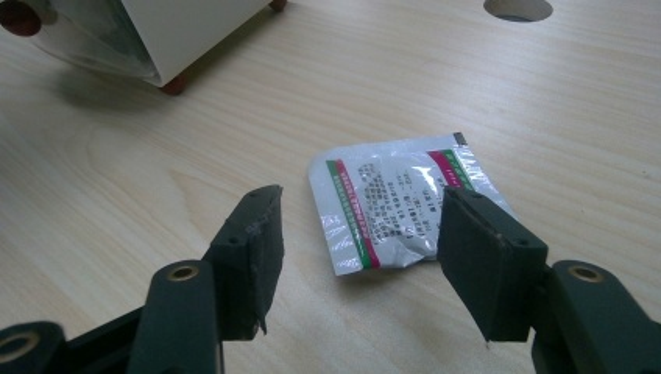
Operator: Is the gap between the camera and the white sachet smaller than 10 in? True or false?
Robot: True
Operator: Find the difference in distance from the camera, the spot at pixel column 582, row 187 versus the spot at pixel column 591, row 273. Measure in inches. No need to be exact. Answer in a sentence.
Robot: The spot at pixel column 582, row 187 is 3 in farther back.
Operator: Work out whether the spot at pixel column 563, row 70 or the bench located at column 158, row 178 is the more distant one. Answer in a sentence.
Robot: The spot at pixel column 563, row 70 is further away.
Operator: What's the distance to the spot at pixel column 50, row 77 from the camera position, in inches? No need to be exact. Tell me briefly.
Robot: Roughly 10 in.
